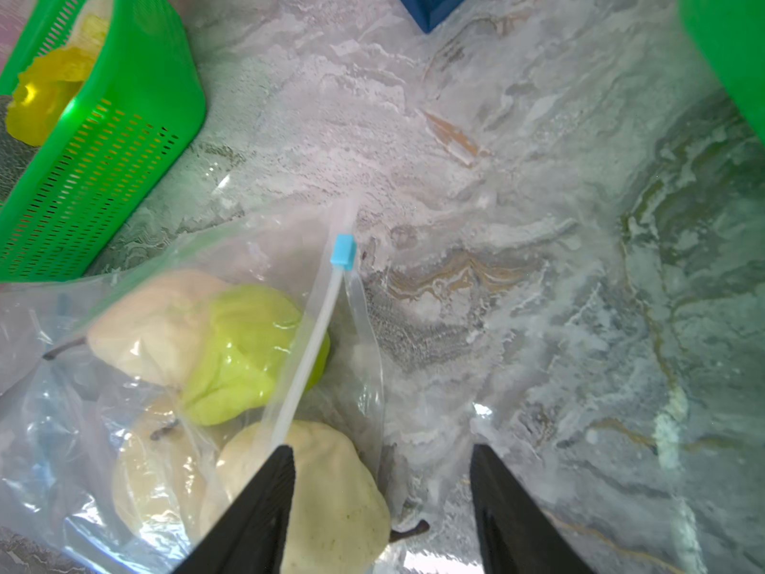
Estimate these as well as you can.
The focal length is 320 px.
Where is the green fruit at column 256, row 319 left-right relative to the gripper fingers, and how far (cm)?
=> For the green fruit at column 256, row 319: 7.2 cm to the left.
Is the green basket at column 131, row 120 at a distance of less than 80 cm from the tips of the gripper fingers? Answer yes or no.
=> yes
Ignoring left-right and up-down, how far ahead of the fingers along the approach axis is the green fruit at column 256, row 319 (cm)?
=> Roughly 9.4 cm.
